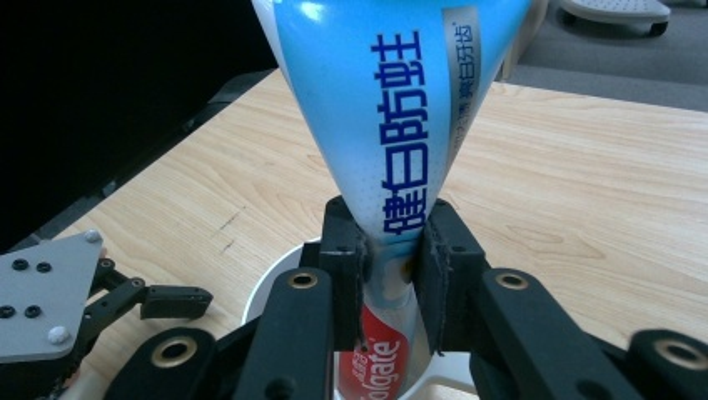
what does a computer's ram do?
it temporarily holds the data and programs the computer is using so they can be reached quickly.

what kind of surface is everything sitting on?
it's a light wood-grain table top.

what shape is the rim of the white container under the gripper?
round and curved

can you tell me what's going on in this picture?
a black robot gripper is pinching a blue, white and red colgate toothpaste tube over a white container, with part of another gripper off to the left.

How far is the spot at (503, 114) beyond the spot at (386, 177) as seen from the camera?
Close to 0.277 meters.

